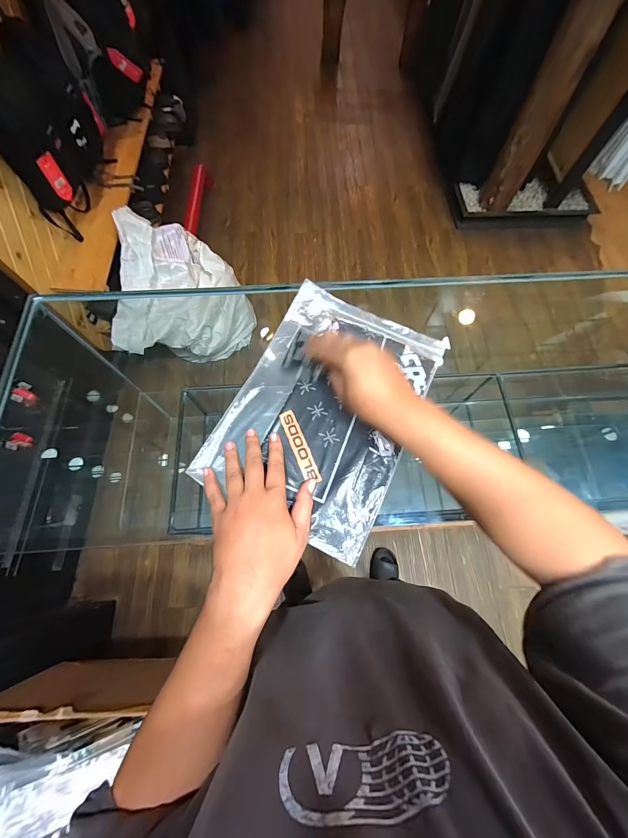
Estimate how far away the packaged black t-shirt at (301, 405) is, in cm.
43.7
